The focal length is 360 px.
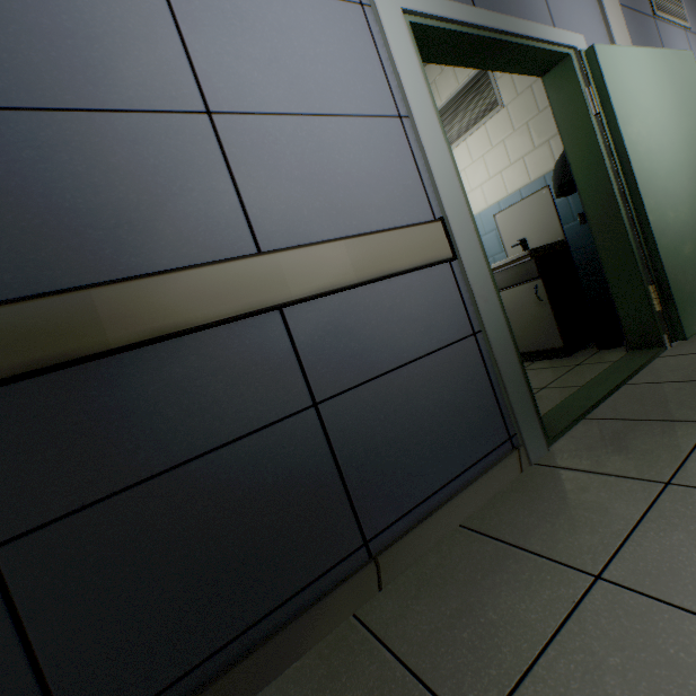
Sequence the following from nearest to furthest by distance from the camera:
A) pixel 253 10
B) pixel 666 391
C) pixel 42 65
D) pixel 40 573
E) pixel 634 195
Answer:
pixel 40 573 < pixel 42 65 < pixel 253 10 < pixel 666 391 < pixel 634 195

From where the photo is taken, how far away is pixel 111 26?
40.6 inches

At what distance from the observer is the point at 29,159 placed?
2.93 ft

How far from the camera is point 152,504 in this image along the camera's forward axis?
92cm

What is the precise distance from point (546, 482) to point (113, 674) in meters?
1.49

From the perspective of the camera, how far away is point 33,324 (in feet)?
2.66

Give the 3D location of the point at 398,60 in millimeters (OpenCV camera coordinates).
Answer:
(216, -1225, 1548)

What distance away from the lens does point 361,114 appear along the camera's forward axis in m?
1.44

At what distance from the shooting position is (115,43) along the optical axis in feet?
3.38

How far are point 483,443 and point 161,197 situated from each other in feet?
4.79

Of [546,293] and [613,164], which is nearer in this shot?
[613,164]

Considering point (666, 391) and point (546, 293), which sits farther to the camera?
point (546, 293)

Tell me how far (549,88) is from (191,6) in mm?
2460

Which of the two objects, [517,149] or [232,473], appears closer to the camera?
[232,473]

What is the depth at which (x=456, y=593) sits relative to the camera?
1.05 m

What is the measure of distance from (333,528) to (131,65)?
150cm

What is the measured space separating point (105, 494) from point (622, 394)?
7.87 ft

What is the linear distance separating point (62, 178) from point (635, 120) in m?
3.28

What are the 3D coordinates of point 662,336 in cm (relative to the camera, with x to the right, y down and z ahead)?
(212, -8, 245)

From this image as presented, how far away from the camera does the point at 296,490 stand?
110cm

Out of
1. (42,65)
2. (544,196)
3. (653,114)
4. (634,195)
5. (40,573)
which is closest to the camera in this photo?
(40,573)

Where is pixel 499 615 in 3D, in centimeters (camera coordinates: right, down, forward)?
(39, 70, 94)

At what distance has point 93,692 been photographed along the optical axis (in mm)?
809
